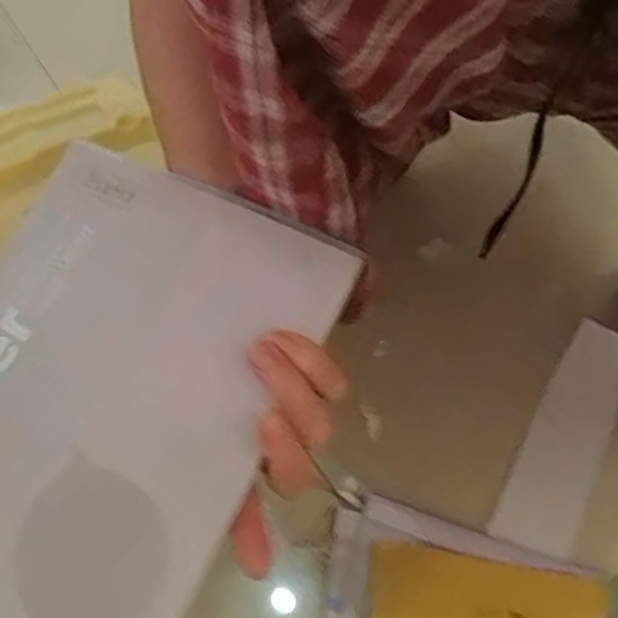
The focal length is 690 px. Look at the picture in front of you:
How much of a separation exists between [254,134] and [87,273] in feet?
0.464

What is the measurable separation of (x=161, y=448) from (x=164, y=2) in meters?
0.239

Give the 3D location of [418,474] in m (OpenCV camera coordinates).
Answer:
(0.071, 0.114, 0.502)

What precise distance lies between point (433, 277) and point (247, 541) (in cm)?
33.1

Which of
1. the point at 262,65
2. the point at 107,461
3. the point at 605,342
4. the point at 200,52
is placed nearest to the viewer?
the point at 262,65

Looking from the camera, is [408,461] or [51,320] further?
[408,461]

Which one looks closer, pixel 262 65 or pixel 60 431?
pixel 262 65

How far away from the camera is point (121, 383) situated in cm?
34.1

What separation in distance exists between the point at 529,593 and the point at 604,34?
0.331 m

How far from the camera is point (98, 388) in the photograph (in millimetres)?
341

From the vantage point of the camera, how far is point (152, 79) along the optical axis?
378 millimetres

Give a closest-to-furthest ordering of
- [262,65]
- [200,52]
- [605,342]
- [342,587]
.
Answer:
[262,65] → [200,52] → [342,587] → [605,342]

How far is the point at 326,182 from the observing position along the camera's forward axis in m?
0.324

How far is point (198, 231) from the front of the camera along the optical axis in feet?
1.192

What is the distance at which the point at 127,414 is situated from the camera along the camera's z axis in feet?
1.107

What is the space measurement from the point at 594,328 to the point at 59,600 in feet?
1.416

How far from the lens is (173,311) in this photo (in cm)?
35.3

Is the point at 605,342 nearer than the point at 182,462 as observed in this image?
No

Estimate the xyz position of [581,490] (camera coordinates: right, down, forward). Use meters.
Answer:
(0.178, 0.121, 0.511)

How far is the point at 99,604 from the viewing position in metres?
0.310

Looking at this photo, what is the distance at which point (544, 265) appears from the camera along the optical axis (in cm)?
61.8

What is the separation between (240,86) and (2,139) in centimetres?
35.5

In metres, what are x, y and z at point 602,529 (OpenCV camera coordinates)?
(0.188, 0.145, 0.505)
